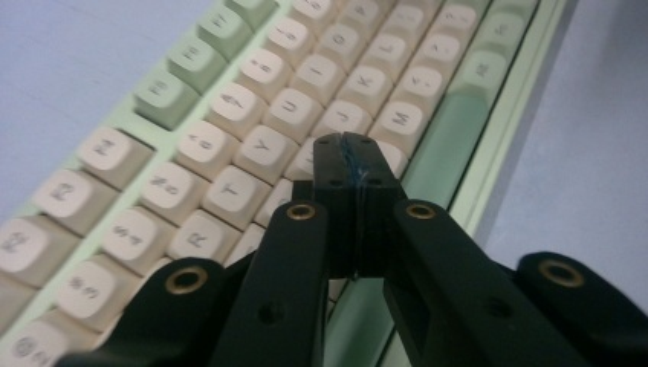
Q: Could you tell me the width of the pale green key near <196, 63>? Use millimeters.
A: 18 mm.
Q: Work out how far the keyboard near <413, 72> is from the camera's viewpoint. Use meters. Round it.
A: 0.13 m.
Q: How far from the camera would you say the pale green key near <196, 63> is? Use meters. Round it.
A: 0.13 m.
